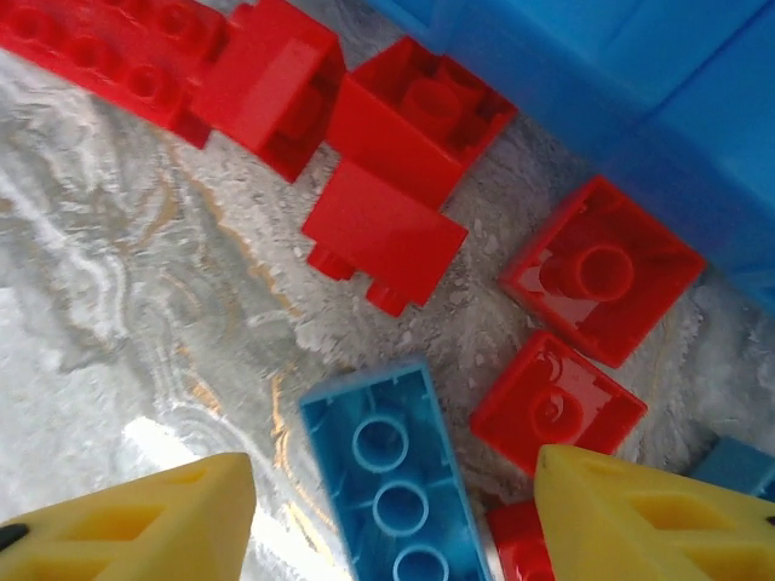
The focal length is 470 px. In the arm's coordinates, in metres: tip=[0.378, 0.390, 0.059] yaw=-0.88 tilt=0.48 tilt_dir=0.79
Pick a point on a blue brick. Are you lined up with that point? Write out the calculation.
Blue brick: pixel (372, 423)
Where the gripper would land: (398, 442)
Gap right in the image ≈ -0.007 m
Gap up in the image ≈ 0.003 m
Image right, in the arm's axes = (cos(yaw), sin(yaw)) = (cos(-0.88), sin(-0.88)) = (0.637, -0.771)
Image up, in the arm's axes = (-sin(yaw), cos(yaw)) = (0.771, 0.637)
Move = gap right × image right + gap up × image up = -0.007 × (0.637, -0.771) + 0.003 × (0.771, 0.637) = (-0.002, 0.007) m
Target = tip + move = (0.378, 0.390) + (-0.002, 0.007) = (0.376, 0.397) m
Length of the move = √((-0.002)² + 0.007²) = 0.007 m
Lined up (within 0.02 m)? 0.007 < 0.02, so yes
